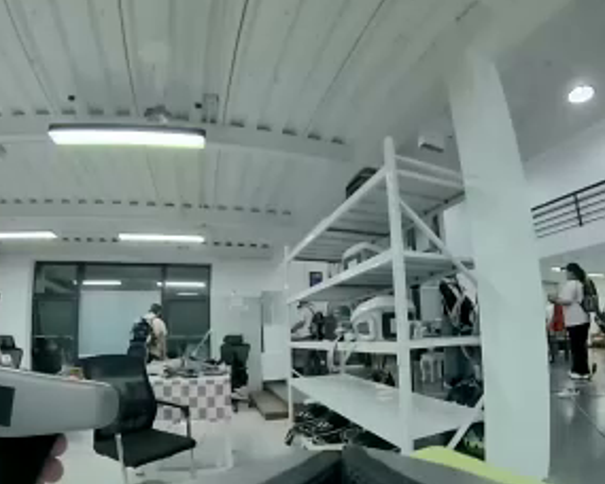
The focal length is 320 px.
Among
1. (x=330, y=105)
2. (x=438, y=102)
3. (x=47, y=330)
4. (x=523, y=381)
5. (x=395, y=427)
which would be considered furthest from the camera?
(x=47, y=330)

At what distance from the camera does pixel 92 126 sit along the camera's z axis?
210.0 centimetres

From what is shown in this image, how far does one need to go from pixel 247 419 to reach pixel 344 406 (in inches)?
97.43

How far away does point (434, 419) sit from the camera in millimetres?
1346

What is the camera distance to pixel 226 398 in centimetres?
229.6

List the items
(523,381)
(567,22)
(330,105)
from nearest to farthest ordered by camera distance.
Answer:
(523,381), (330,105), (567,22)

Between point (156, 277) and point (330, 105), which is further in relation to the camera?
point (156, 277)

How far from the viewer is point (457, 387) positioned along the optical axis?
1.790m

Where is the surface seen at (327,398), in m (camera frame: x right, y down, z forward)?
(0.162, 1.082, 2.056)

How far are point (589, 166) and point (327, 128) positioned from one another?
590.8 centimetres

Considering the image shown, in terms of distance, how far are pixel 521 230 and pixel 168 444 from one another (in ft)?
7.429

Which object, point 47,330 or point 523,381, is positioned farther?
point 47,330

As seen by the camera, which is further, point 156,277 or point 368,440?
point 156,277

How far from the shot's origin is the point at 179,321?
5.065m

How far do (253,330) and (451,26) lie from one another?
4.809 m

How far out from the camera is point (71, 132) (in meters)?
2.065

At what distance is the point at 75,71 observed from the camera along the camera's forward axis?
196.3 cm

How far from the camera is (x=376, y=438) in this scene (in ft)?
5.820

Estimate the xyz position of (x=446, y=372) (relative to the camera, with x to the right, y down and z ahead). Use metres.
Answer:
(1.845, 1.659, 3.624)

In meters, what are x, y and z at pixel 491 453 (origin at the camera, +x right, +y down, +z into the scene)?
(0.858, 0.959, 1.119)

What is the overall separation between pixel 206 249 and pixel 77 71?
3.700m

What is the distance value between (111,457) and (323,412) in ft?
5.455

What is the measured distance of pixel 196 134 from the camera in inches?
90.57
